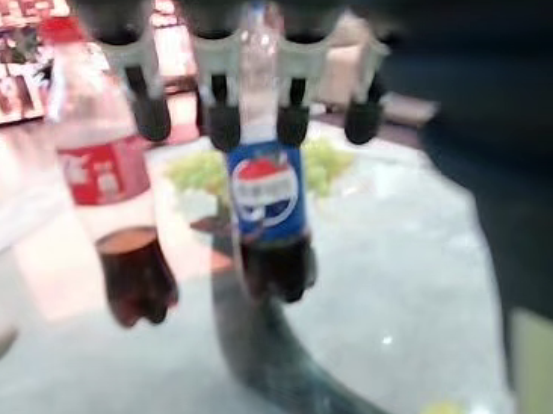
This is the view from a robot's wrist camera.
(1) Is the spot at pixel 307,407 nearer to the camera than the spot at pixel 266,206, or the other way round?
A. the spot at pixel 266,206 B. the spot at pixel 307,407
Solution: B
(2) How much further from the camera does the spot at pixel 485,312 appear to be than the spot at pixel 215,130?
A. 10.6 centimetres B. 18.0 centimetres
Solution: B
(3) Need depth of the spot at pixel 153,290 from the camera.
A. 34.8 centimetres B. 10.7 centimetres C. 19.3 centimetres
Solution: A
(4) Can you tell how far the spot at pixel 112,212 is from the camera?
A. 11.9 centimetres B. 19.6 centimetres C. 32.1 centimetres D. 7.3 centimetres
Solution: C
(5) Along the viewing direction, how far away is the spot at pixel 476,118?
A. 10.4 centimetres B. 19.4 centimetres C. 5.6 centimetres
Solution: C
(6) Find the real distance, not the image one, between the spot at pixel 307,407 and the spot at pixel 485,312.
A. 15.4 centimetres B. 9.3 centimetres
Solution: A
